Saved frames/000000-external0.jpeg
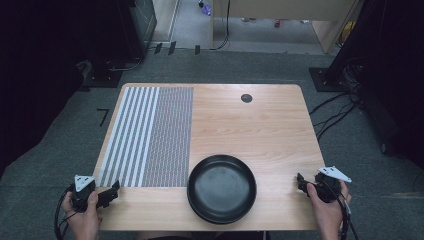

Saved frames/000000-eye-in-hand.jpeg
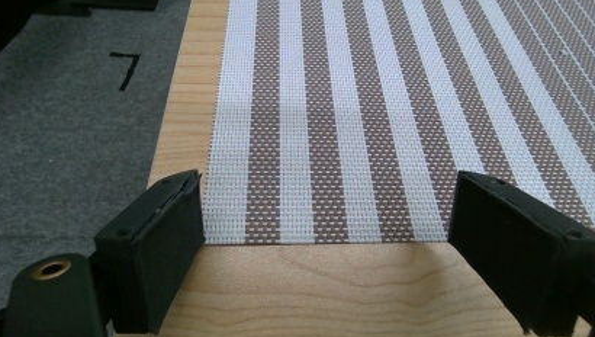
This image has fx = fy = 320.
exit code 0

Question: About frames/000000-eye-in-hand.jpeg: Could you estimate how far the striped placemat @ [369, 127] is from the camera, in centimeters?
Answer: Estimated at 13.0 cm.

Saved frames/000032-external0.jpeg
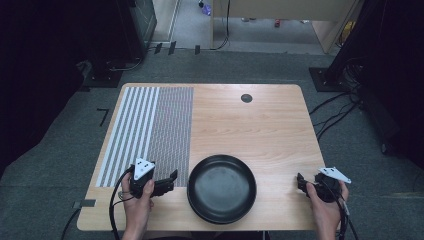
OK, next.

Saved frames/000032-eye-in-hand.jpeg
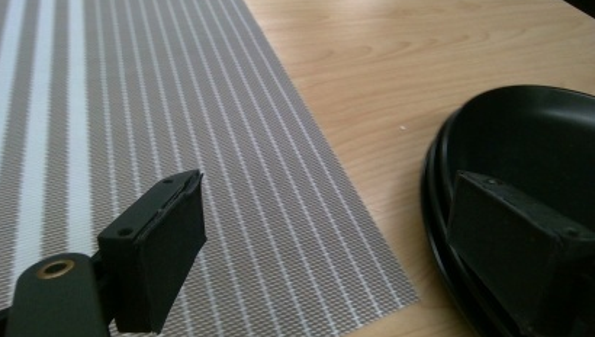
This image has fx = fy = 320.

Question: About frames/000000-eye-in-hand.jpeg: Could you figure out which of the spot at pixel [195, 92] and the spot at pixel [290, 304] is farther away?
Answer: It's the spot at pixel [195, 92].

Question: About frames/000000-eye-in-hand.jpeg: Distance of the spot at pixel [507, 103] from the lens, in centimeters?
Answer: The camera is 14.1 cm from the spot at pixel [507, 103].

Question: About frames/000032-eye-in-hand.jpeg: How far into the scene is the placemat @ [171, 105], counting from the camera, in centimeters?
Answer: 22.7 cm or so.

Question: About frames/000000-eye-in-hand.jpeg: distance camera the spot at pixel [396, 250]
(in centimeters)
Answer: The camera is 10.6 cm from the spot at pixel [396, 250].

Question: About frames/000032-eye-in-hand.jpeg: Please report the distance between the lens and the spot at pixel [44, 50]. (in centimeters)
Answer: Approximately 24.2 cm.

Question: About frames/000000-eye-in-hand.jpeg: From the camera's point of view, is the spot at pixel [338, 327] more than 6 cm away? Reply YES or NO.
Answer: YES

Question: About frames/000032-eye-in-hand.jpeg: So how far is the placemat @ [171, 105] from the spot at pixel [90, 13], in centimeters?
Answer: Best guess: 14.1 cm.

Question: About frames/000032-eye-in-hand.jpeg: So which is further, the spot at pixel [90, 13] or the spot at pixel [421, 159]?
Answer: Probably the spot at pixel [90, 13].

